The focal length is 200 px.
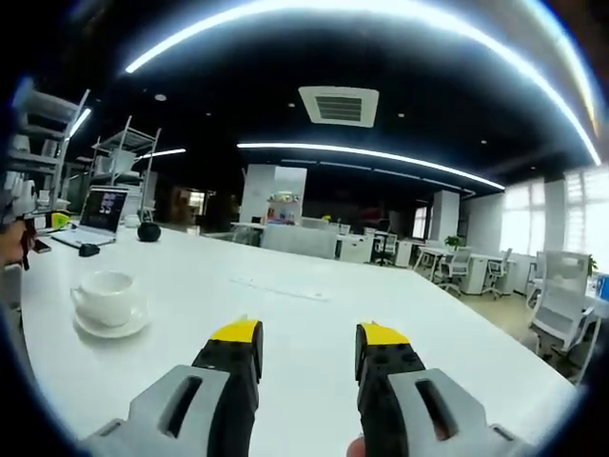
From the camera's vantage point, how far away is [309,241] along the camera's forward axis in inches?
48.48

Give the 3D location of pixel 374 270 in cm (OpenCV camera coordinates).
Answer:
(32.8, 20.0, 94.7)

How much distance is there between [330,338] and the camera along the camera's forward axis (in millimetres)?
323

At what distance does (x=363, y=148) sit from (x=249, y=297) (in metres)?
3.816

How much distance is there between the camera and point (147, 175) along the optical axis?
204.4 cm

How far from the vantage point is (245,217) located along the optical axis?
5.384 meters

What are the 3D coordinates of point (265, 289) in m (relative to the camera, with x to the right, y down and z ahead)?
(-0.118, 0.161, 0.521)

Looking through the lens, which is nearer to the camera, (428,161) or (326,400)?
(326,400)

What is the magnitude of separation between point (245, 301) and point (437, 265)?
14.141ft

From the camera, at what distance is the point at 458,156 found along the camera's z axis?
2763mm

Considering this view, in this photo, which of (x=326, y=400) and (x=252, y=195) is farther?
(x=252, y=195)

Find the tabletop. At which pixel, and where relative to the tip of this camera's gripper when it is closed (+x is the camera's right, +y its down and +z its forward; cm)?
(313, 314), offset (0.0, 13.0, 28.9)

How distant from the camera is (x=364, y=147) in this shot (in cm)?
352.8

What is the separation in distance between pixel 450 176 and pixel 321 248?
450.6cm

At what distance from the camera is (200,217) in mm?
4915

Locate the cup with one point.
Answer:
(105,295)

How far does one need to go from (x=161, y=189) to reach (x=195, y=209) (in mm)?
1304

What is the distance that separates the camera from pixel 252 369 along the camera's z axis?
2.66 inches

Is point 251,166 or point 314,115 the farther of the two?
point 251,166
